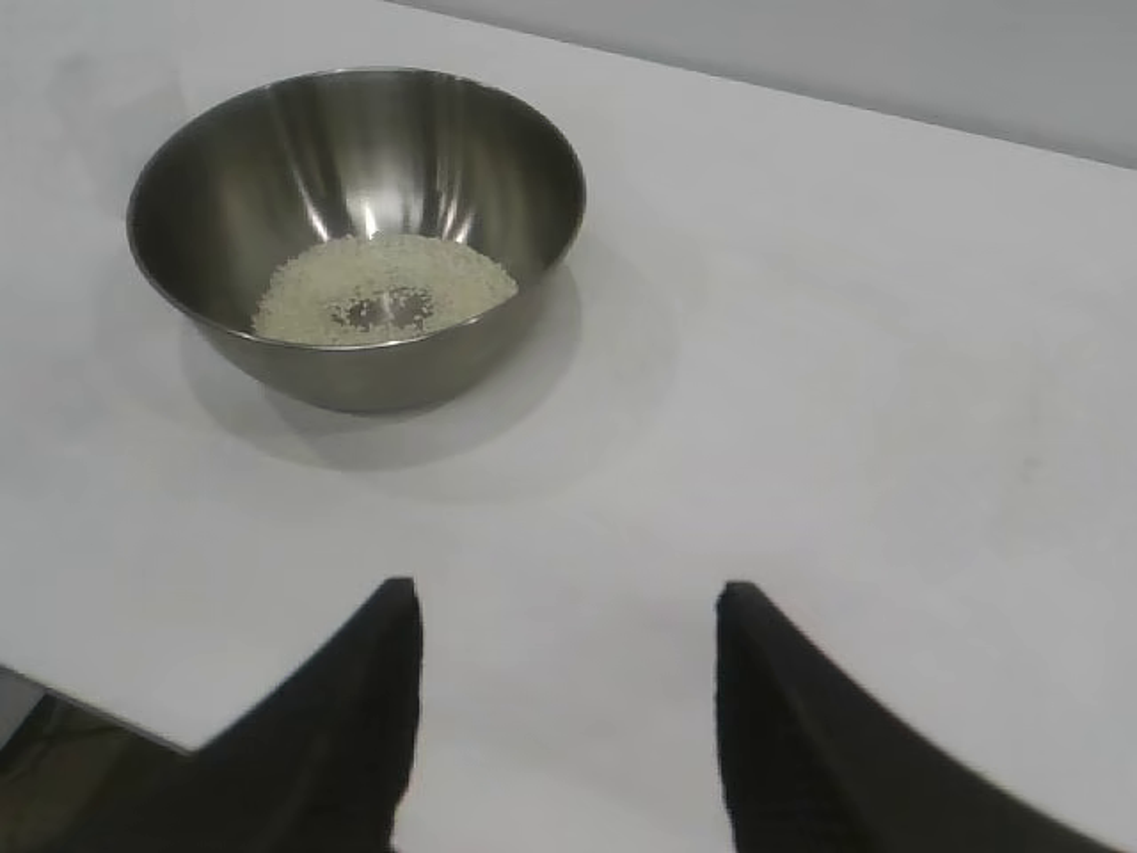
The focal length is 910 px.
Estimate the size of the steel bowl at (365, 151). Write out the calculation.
Real size ≈ 21.1 cm
Edges: (176, 134), (535, 313)
Size in the image = √((535 − 176)² + (313 − 134)²) = 401 px
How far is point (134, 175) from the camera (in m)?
0.607
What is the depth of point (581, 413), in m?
0.478
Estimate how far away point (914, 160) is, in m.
0.638
